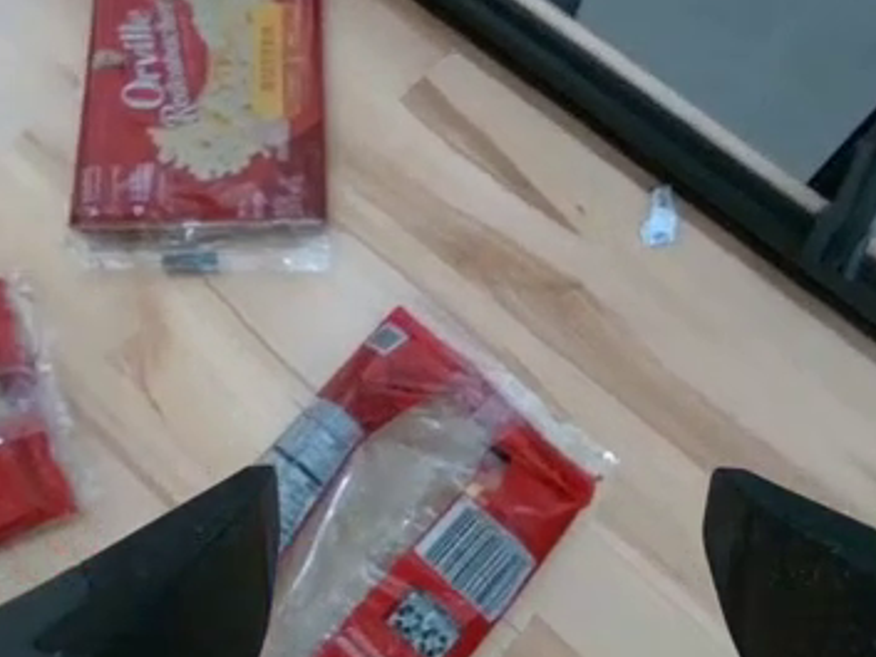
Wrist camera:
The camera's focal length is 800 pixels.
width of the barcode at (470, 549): 3.7cm.
